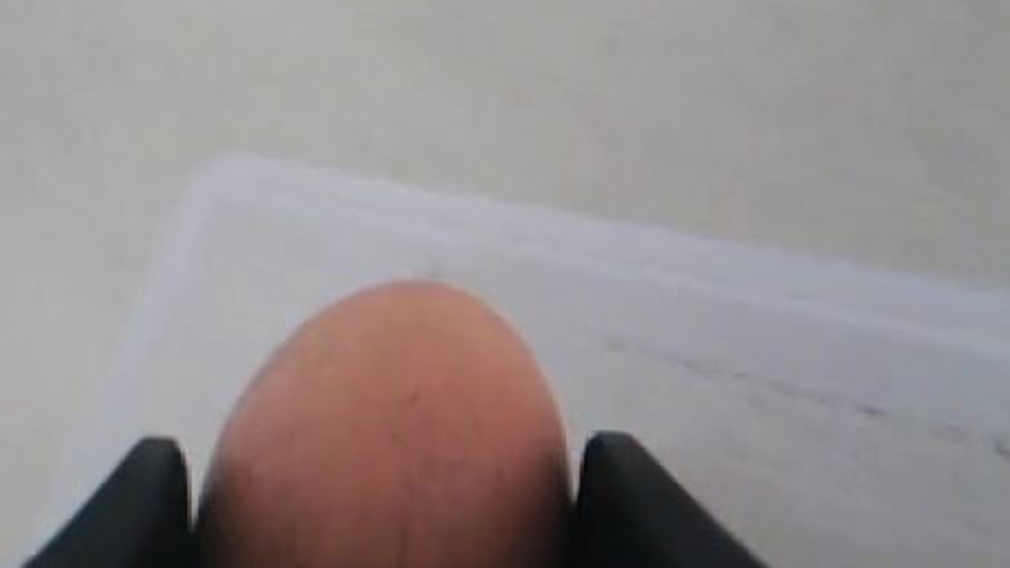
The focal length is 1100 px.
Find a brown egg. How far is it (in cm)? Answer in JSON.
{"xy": [384, 508], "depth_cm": 9.9}
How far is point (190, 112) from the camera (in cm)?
27.2
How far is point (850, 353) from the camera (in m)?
0.168
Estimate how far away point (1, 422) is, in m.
0.269
